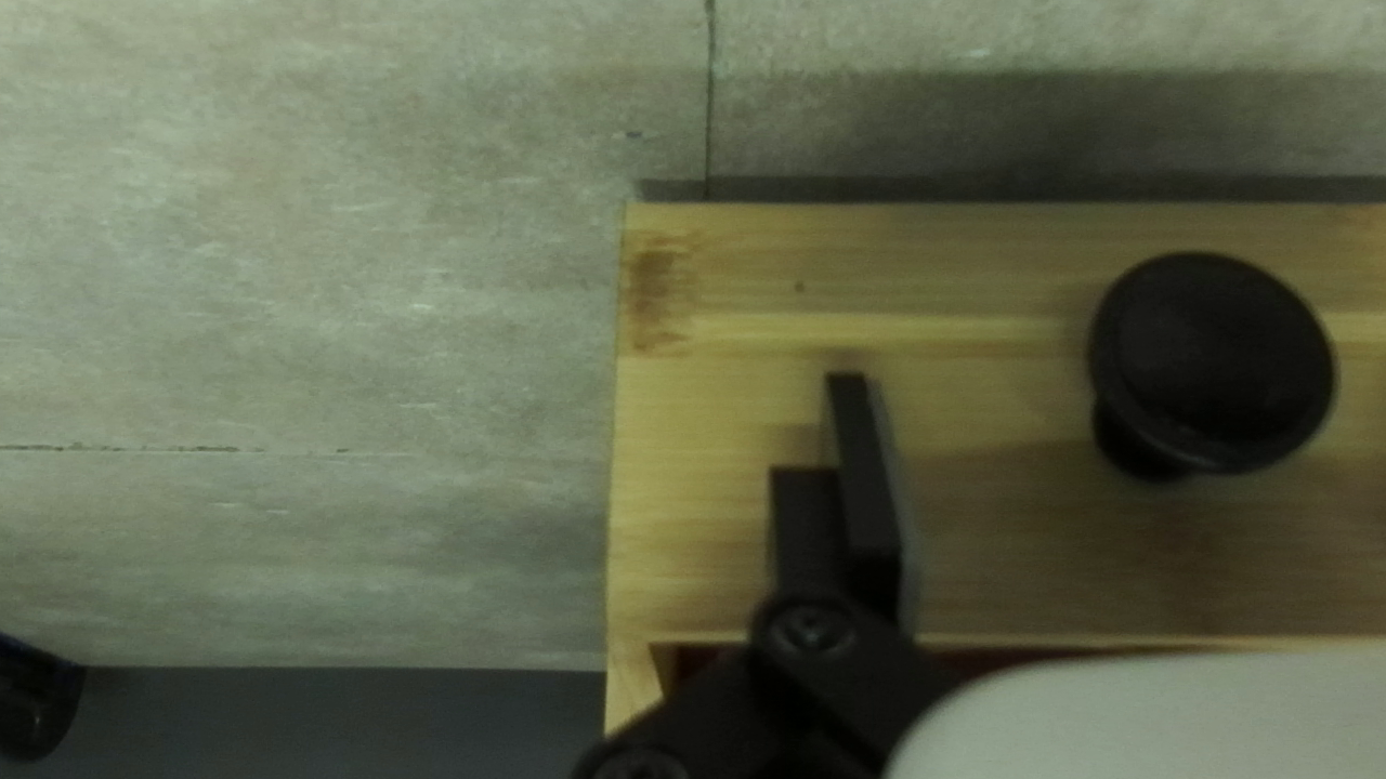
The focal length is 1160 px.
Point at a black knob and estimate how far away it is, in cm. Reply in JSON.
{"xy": [1208, 361], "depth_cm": 15.8}
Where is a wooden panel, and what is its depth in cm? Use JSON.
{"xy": [972, 304], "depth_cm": 17.4}
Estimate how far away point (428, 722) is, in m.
0.60
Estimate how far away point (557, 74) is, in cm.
17.0
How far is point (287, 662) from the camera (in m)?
0.58
